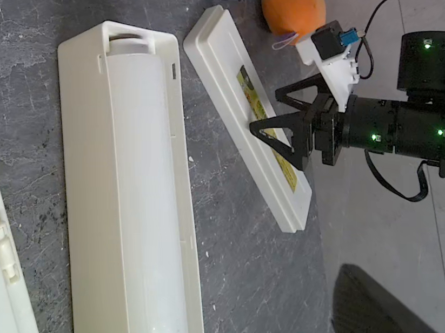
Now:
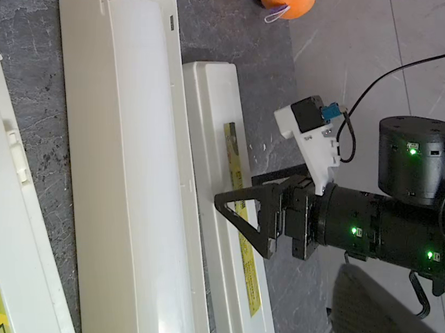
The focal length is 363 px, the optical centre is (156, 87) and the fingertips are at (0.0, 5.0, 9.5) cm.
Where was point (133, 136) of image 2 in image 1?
[131, 203]
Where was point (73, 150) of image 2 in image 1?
[71, 209]
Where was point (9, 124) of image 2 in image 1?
out of view
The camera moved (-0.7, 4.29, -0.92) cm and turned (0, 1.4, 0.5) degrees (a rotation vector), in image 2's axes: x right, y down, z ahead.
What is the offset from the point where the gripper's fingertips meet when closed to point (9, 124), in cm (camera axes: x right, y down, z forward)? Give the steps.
Same point in image 1: out of view, so can't triangulate
Estimated depth ≈ 18.7 cm
Right of the camera = (x - centre x) * depth / focal length = (9 - 156) * 18.7 / 363 = -7.6 cm
Down from the camera = (y - centre y) * depth / focal length = (124 - 87) * 18.7 / 363 = 1.9 cm
Offset = (right, down, depth) - fingertips = (-7.6, 1.9, 18.7) - (0.0, 5.0, 9.5) = (-7.6, -3.1, 9.2) cm
Between the fingers? no
